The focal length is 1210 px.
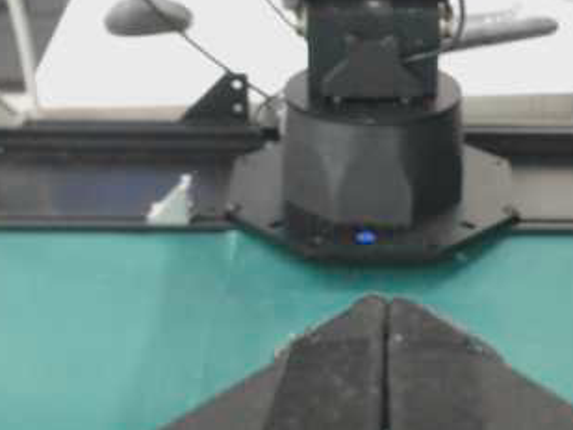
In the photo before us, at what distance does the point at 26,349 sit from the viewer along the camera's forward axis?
0.706 metres

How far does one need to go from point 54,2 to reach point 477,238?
7.406 feet

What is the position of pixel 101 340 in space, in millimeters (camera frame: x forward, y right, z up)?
(712, -108, -73)

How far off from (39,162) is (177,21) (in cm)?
35.0

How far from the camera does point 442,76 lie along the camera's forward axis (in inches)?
32.50

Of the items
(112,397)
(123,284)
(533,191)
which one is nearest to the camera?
(112,397)

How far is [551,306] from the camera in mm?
736

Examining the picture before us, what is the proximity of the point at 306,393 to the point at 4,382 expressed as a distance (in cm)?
58.6

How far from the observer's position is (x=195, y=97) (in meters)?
1.088

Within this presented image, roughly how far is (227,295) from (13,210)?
0.669 ft

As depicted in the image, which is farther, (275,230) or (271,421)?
(275,230)

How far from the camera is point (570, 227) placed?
0.825 meters

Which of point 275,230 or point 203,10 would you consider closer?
point 275,230

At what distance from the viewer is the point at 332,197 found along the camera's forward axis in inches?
30.96

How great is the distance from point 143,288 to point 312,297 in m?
0.107

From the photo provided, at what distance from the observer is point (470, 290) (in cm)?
75.5

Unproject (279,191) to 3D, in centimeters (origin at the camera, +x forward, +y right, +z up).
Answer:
(85.0, -0.5, 1.6)

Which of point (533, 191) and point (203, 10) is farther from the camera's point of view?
point (203, 10)

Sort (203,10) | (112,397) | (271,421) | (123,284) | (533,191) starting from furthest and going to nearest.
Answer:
(203,10) → (533,191) → (123,284) → (112,397) → (271,421)

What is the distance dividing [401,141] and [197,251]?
0.156m

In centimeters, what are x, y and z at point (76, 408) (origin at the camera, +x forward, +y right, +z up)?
(65.1, -11.2, -10.4)

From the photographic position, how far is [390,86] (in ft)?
2.486

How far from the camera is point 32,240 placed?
0.829 metres
